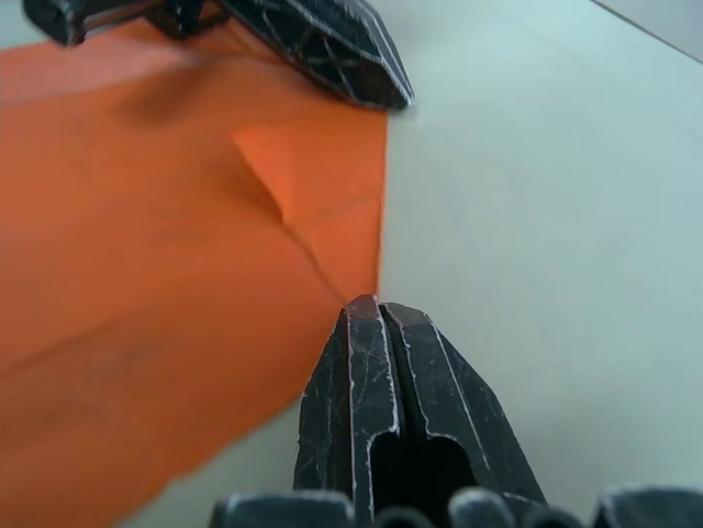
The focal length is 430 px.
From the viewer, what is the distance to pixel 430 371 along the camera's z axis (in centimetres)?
6.7

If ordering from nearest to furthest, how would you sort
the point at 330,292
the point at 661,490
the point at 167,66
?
the point at 661,490
the point at 330,292
the point at 167,66

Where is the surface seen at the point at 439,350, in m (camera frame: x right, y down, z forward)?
(0.015, 0.015, 0.071)

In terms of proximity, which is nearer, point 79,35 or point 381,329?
point 381,329

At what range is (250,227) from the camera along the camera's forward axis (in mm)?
118

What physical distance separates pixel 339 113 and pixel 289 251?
56mm

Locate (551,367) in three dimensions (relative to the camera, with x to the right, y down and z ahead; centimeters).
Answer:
(4.7, 2.5, 10.1)

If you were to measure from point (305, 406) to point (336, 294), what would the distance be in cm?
4.4

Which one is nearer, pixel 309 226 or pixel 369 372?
pixel 369 372

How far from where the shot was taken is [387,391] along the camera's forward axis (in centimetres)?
6.3

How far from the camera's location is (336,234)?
0.387 ft

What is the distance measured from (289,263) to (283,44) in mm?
74

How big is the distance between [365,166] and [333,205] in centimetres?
1.8

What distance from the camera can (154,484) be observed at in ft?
0.273

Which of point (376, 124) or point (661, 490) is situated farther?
point (376, 124)

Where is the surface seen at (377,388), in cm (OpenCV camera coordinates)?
(0.4, 1.9, 6.3)

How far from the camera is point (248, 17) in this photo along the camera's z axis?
5.30 inches

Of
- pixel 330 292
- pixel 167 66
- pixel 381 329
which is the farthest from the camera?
pixel 167 66

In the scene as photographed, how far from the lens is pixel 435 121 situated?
14.6cm

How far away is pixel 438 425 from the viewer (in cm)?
5.9

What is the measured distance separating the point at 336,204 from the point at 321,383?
65 millimetres

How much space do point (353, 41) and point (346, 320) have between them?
96 mm

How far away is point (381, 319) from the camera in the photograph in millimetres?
79
